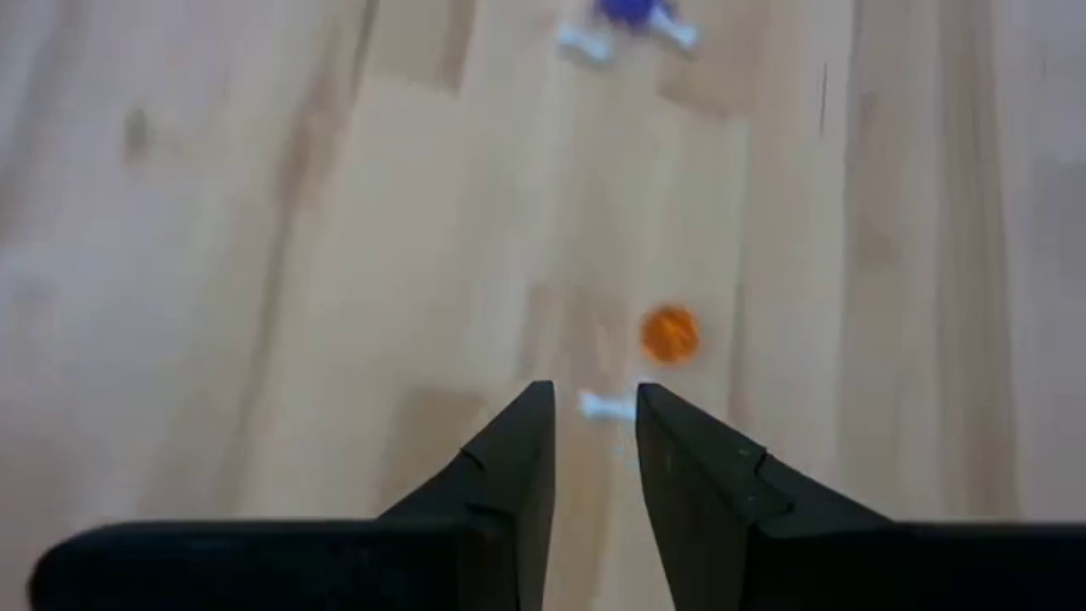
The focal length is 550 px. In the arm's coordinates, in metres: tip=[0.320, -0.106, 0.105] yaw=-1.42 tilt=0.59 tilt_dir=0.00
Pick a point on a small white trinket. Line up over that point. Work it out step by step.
Small white trinket: pixel (603, 404)
Spot straight below the gripper: (547, 425)
Error right in the image ≈ 0.022 m
Error up in the image ≈ 0.008 m
Image right, in the arm's axes = (cos(yaw), sin(yaw)) = (cos(-1.42), sin(-1.42)) = (0.150, -0.989)
Image up, in the arm's axes = (-sin(yaw), cos(yaw)) = (0.989, 0.150)
Move = error right · image right + error up · image up = 0.022 · (0.150, -0.989) + 0.008 · (0.989, 0.150) = (0.011, -0.021) m
New position = tip + move = (0.320, -0.106) + (0.011, -0.021) = (0.331, -0.127) m
Distance to move = √(0.011² + (-0.021)²) = 0.024 m
Lined up before the move (within 0.02 m)? 0.024 ≥ 0.02, so no
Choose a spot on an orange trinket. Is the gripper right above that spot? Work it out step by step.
Orange trinket: pixel (671, 333)
Spot straight below the gripper: (547, 425)
Error right in the image ≈ 0.049 m
Error up in the image ≈ 0.035 m
Image right, in the arm's axes = (cos(yaw), sin(yaw)) = (cos(-1.42), sin(-1.42)) = (0.150, -0.989)
Image up, in the arm's axes = (-sin(yaw), cos(yaw)) = (0.989, 0.150)
Move = error right · image right + error up · image up = 0.049 · (0.150, -0.989) + 0.035 · (0.989, 0.150) = (0.042, -0.043) m
New position = tip + move = (0.320, -0.106) + (0.042, -0.043) = (0.362, -0.149) m
Distance to move = √(0.042² + (-0.043)²) = 0.060 m
Lined up (within 0.02 m)? 0.060 ≥ 0.02, so no
